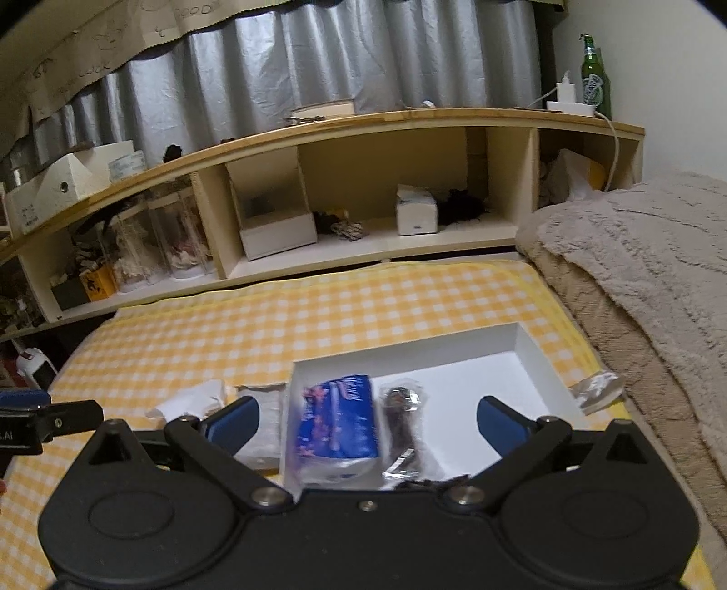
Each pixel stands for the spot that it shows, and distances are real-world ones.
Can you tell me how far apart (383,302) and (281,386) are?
23.8 centimetres

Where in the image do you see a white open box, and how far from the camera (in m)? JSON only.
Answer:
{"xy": [527, 345], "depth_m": 0.422}

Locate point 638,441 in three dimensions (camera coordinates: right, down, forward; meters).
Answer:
(0.071, 0.034, 0.064)

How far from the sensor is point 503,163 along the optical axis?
29.16 inches

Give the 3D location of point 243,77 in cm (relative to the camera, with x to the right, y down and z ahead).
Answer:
(-35.2, -64.8, 70.7)

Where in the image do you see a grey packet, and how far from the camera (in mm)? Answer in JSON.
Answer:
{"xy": [268, 427], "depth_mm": 392}

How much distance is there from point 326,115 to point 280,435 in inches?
24.35

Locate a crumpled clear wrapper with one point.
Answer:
[595,390]

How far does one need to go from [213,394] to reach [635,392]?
0.590 metres

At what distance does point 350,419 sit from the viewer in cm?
34.2

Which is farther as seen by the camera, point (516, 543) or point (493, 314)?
point (493, 314)

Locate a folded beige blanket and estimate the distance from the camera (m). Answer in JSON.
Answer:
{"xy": [636, 254], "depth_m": 0.353}

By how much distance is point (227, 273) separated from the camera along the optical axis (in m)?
0.704

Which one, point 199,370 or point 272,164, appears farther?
point 272,164

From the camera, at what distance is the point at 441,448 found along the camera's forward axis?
1.169ft

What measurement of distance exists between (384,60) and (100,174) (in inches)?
31.30

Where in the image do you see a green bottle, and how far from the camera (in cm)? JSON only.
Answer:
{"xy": [593, 77], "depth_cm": 58.3}

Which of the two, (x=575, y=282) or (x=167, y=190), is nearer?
(x=575, y=282)

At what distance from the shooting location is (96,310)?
0.711 m

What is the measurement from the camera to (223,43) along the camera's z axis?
64.3 centimetres

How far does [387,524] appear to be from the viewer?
49 millimetres

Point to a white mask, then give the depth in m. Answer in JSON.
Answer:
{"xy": [200, 400], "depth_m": 0.407}

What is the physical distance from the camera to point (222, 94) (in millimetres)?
727
